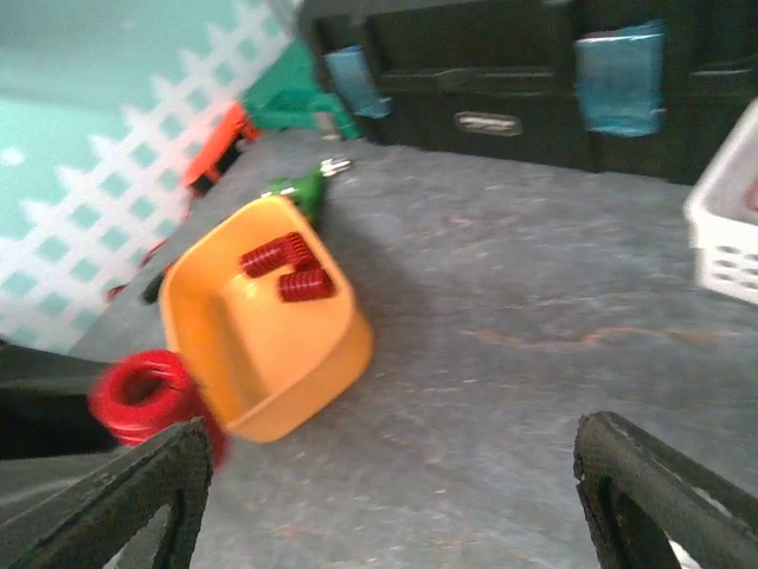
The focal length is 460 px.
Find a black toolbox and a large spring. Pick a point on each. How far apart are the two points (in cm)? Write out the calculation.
Black toolbox: pixel (475, 74), depth: about 36.1 cm
Large spring: pixel (306, 285), depth: about 44.4 cm
Offset across the image: about 22.1 cm
Depth offset = 44.4 - 36.1 = 8.3 cm
Distance = sqrt(offset across the image^2 + depth offset^2) = sqrt(22.1^2 + 8.3^2) = 23.6 cm
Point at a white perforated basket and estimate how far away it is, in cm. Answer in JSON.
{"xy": [723, 225], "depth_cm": 23.9}
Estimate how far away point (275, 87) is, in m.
0.667
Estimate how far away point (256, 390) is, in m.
0.428
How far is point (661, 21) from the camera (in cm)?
25.6
